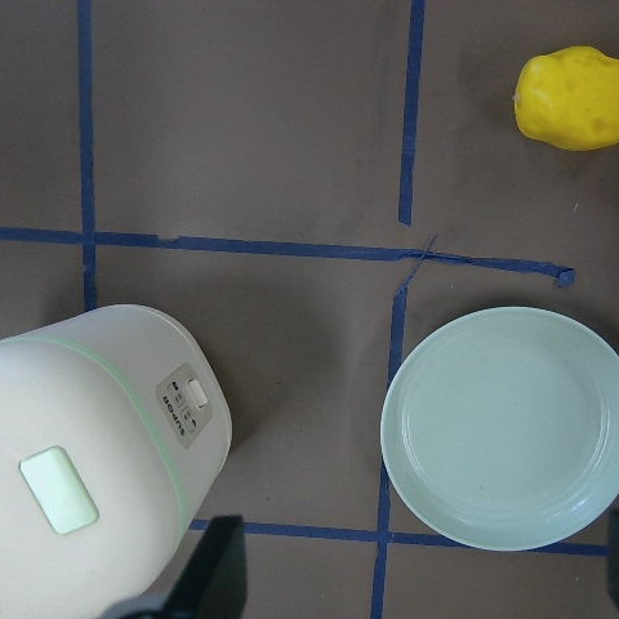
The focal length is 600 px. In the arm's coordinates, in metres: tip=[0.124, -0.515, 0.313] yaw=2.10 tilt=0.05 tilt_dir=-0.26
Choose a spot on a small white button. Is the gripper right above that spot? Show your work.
Small white button: pixel (199, 396)
Where the gripper would land: (407, 333)
Offset right in the picture ≈ -0.143 m
Offset up in the picture ≈ -0.030 m
Picture right, in the arm's axes = (cos(yaw), sin(yaw)) = (cos(2.10), sin(2.10)) = (-0.505, 0.863)
Picture up, in the arm's axes = (-sin(yaw), cos(yaw)) = (-0.863, -0.505)
Move = offset right · picture right + offset up · picture up = -0.143 · (-0.505, 0.863) + (-0.030) · (-0.863, -0.505) = (0.098, -0.108) m
New position = tip + move = (0.124, -0.515) + (0.098, -0.108) = (0.222, -0.623) m
Distance to move = √(0.098² + (-0.108)²) = 0.146 m
Lined up (within 0.02 m)? 0.146 ≥ 0.02, so no
